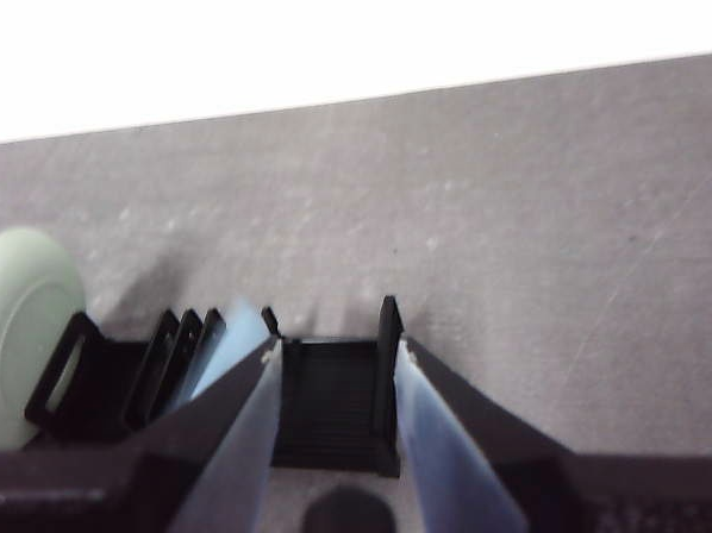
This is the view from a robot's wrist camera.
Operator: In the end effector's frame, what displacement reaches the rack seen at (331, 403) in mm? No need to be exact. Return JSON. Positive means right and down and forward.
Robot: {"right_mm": -7, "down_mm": 224, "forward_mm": 269}
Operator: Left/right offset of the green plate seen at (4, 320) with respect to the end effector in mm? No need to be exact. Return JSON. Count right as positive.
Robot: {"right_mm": -252}
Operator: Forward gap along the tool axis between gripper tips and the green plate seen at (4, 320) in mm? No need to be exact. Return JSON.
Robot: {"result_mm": 243}
